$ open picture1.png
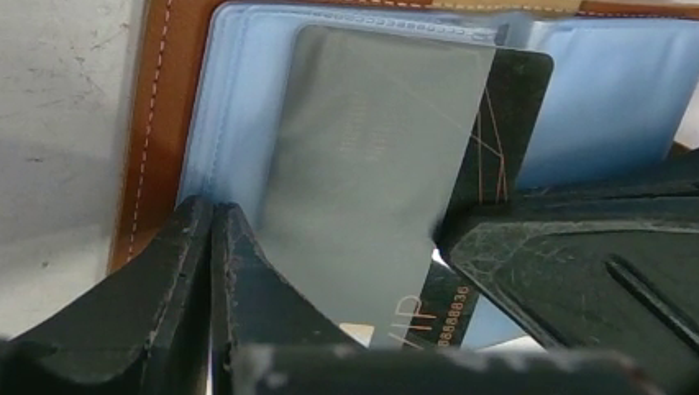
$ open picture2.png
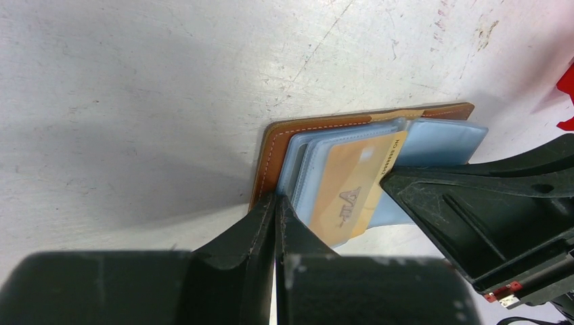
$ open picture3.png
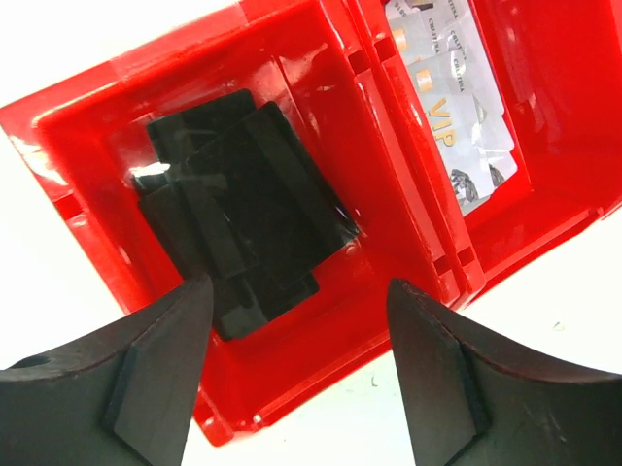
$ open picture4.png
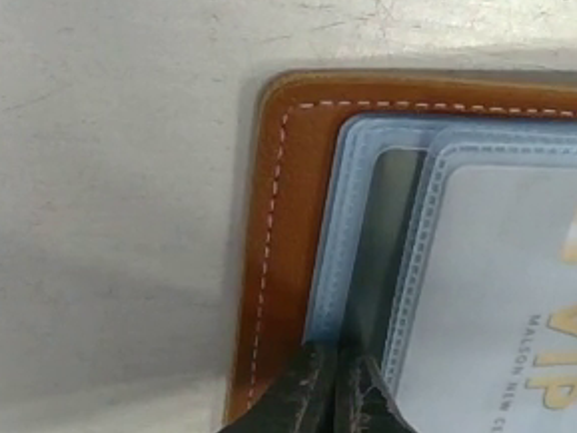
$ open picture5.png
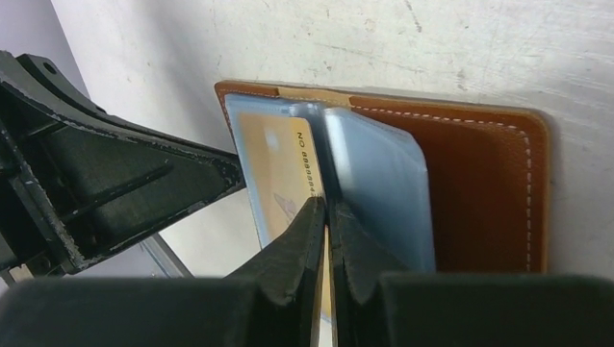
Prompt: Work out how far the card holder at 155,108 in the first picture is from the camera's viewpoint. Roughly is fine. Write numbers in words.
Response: one hundred thirty millimetres

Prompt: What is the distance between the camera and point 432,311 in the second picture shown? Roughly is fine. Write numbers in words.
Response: twenty-nine millimetres

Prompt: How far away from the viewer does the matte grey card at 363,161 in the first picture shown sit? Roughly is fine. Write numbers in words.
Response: one hundred fifty millimetres

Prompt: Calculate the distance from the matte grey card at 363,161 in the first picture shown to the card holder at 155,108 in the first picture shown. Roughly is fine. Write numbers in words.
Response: forty-five millimetres

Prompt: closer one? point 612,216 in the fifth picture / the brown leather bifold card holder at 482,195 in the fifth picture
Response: point 612,216 in the fifth picture

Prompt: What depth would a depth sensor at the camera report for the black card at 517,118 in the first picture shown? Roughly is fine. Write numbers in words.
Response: one hundred fifty-six millimetres

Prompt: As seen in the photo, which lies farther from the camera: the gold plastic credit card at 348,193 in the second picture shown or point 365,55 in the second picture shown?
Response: the gold plastic credit card at 348,193 in the second picture shown

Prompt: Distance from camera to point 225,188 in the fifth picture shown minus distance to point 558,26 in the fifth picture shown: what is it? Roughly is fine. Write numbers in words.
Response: one hundred thirty-two millimetres

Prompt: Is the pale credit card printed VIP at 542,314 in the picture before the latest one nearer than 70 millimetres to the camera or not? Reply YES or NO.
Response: NO

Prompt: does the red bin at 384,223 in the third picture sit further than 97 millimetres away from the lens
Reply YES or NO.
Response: YES

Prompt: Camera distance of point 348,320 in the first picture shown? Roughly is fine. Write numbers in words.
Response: one hundred sixty-five millimetres

